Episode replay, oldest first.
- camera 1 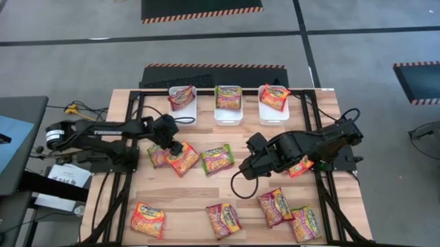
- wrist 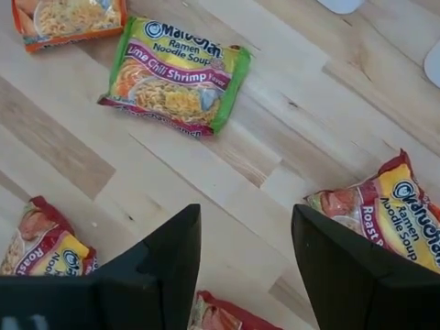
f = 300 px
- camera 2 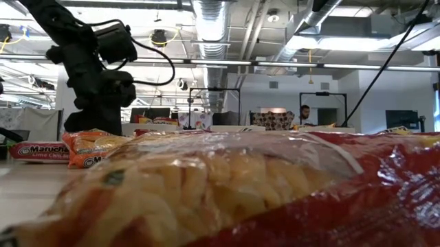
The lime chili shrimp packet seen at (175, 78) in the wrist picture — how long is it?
~14.5 cm
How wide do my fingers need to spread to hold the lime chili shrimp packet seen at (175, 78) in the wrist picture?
~10.4 cm
